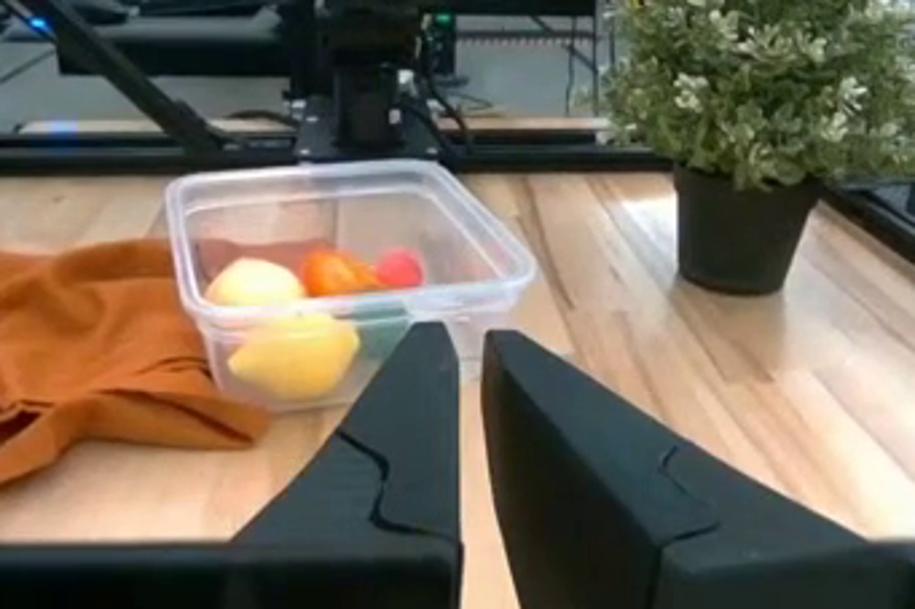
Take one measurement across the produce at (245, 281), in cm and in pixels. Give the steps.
Actual size ≈ 4.3 cm
Endpoints: (213, 281), (299, 281)
Size in pixels = 299 - 213 = 86 px
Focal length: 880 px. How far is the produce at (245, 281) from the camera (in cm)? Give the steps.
Depth = focal length * actual size / size in pixels = 880 * 4.3 / 86 = 44.0 cm
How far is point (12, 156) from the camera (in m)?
0.748
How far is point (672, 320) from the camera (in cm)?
50.4
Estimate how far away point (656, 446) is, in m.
0.074
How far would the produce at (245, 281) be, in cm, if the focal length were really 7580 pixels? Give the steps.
Depth = focal length * actual size / size in pixels = 7580 * 4.3 / 86 = 379.0 cm
